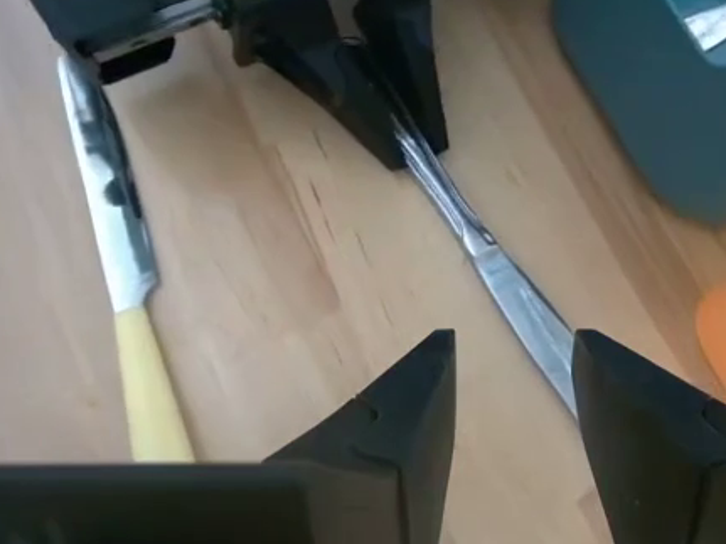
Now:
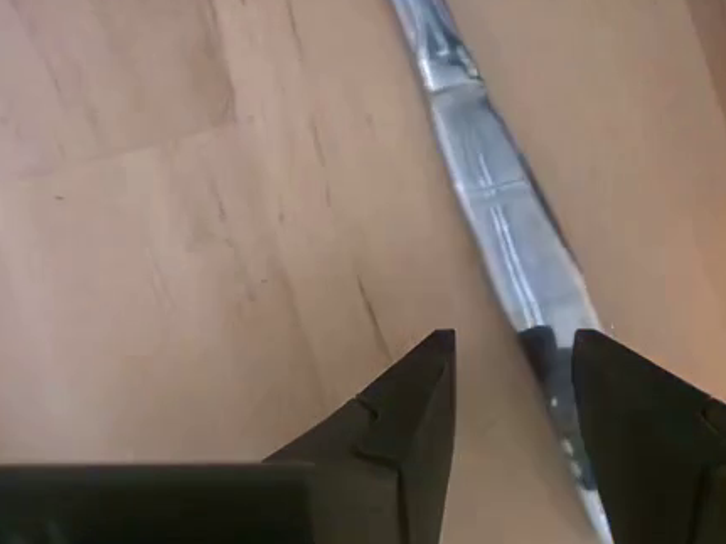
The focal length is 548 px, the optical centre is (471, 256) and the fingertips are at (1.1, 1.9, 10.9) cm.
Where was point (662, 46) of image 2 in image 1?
[571, 218]
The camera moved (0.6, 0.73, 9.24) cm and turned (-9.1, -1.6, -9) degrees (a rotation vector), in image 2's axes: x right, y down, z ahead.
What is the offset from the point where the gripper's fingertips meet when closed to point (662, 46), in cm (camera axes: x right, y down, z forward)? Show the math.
In image 1: (571, 218)
Lens distortion: small
Corrected for the turn = (571, 218) rotated by (9.1, 1.6, 9) degrees = (601, 147)
Disparity in y = 147 - 46 = 101 px
Pixels from centre = 147 - 256 = -109 px
Depth = (focal length × move down - pixels from centre × move ahead) / disparity = (548 × 0.73 - (-109) × 9.24) / 101 = (400.04 - (-1007.16)) / 101 = 1407.2 / 101 = 13.9 cm
Right of the camera = (x - centre x) × depth / focal length = (662 - 471) × 13.9 / 548 = 4.8 cm
Down from the camera = (y - centre y) × depth / focal length = (46 - 256) × 13.9 / 548 = -5.3 cm
Offset = (right, down, depth) - fingertips = (4.8, -5.3, 13.9) - (1.1, 1.9, 10.9) = (3.7, -7.2, 3.0) cm
Between the fingers? no
